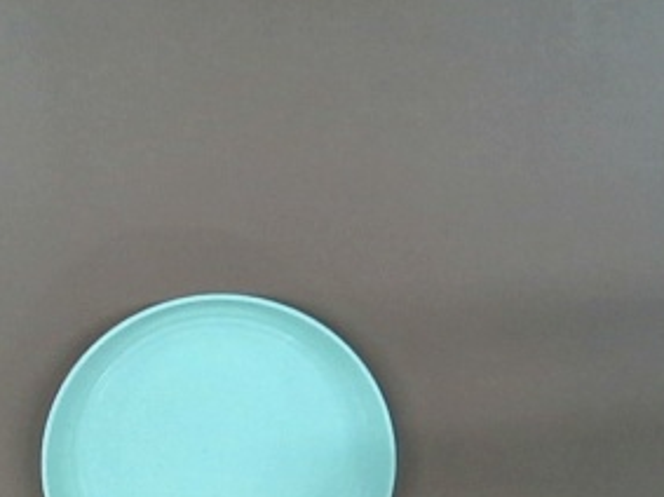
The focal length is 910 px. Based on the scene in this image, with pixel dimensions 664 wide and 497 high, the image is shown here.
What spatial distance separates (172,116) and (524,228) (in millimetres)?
207

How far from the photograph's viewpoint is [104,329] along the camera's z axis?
1.650 feet

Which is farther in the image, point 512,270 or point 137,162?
point 512,270

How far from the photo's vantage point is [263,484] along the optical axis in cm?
52.0

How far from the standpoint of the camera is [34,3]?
48.2 centimetres

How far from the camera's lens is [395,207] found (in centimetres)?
51.9

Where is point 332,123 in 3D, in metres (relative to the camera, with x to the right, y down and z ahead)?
(-0.001, -0.067, 0.510)

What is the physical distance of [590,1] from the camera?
1.718 ft

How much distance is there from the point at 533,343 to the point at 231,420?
0.18 m

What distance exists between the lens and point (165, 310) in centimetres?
48.4

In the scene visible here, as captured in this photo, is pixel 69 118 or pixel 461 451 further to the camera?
pixel 461 451

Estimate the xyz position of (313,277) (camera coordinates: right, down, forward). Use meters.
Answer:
(-0.011, 0.017, 0.517)

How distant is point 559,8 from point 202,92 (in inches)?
7.80

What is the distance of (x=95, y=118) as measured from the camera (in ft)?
1.61

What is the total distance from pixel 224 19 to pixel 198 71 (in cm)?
3.0

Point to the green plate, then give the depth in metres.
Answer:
(219, 460), 0.515 metres

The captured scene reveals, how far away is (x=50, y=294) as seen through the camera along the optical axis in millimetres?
497
